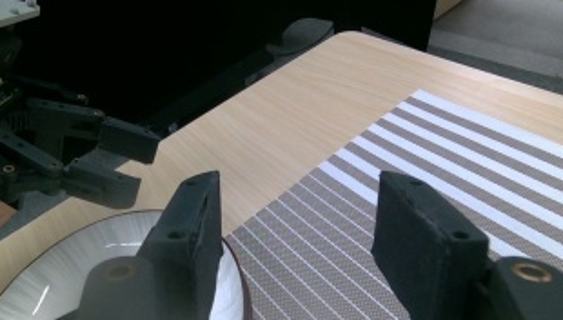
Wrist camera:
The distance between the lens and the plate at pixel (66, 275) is 29.0 cm.
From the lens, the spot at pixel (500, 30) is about 169.8 cm away.
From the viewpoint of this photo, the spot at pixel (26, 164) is 21.3 cm away.
